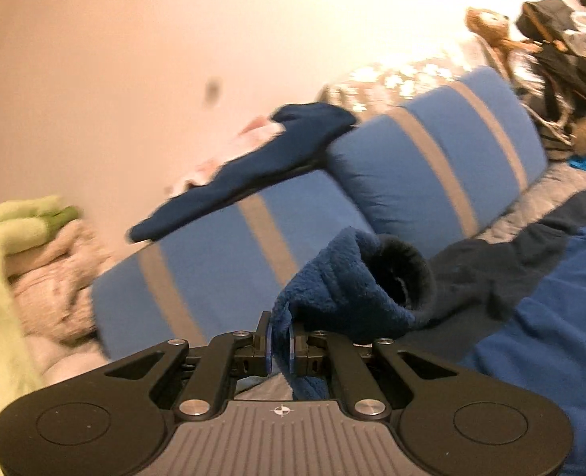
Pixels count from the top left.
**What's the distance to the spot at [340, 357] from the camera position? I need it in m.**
0.081 metres.

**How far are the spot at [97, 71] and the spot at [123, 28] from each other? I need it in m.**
0.174 metres.

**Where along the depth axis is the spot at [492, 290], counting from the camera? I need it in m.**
0.370 metres.

